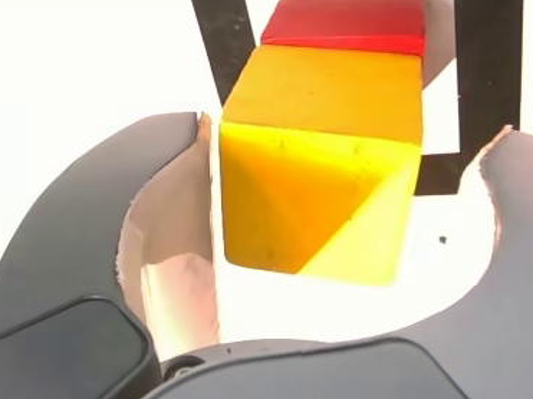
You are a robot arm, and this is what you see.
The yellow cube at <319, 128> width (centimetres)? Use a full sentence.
To grasp the yellow cube at <319, 128>, the gripper must open about 3.7 centimetres.
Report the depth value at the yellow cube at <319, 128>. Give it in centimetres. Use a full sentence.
Seen from the camera, the yellow cube at <319, 128> lies at a depth of 10.6 centimetres.
